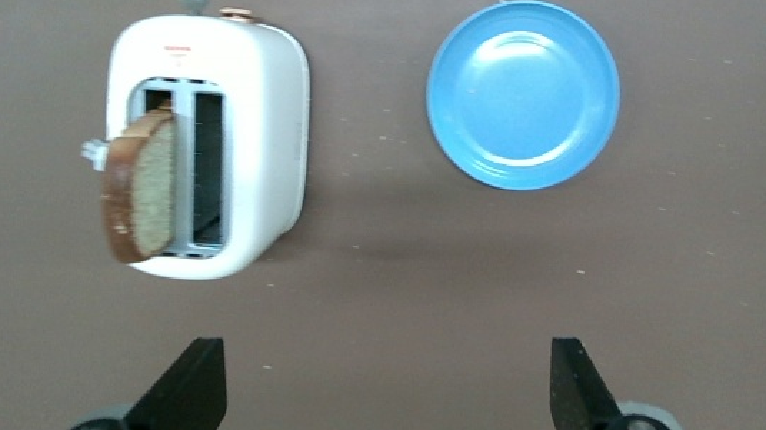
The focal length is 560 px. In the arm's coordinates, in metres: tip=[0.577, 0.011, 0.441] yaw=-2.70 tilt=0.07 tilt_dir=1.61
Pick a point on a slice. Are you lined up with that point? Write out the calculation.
Slice: at (139, 176)
Spot straight below the gripper: (427, 134)
Error right in the image ≈ -0.201 m
Error up in the image ≈ 0.005 m, ignoring height (the point only appears below the landing spot because of the viewpoint)
Image right, in the arm's axes = (cos(yaw), sin(yaw)) = (cos(-2.70), sin(-2.70)) = (-0.904, -0.427)
Image up, in the arm's axes = (-sin(yaw), cos(yaw)) = (0.427, -0.904)
Move = error right × image right + error up × image up = -0.201 × (-0.904, -0.427) + 0.005 × (0.427, -0.904) = (0.184, 0.081) m
Goal = tip + move = (0.577, 0.011) + (0.184, 0.081) = (0.761, 0.092) m
Length of the move = √(0.184² + 0.081²) = 0.201 m
Lined up (within 0.02 m)? 0.201 ≥ 0.02, so no
